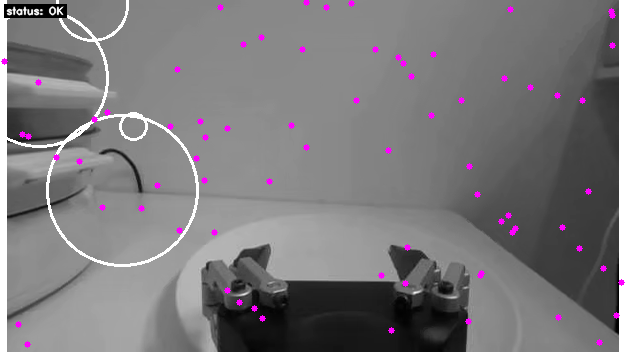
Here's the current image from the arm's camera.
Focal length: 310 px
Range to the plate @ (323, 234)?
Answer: 43.2 centimeters
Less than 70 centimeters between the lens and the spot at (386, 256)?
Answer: yes
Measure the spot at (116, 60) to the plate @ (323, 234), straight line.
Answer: 50.0 centimeters
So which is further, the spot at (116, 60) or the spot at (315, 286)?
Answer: the spot at (116, 60)
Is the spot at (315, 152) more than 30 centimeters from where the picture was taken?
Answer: yes
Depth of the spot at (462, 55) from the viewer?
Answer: 56.8 centimeters
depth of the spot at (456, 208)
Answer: 63.9 centimeters
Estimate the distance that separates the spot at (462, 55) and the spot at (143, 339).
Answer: 62.5 centimeters
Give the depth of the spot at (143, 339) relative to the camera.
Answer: 24.8 centimeters
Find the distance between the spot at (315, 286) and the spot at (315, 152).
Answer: 46.0 centimeters
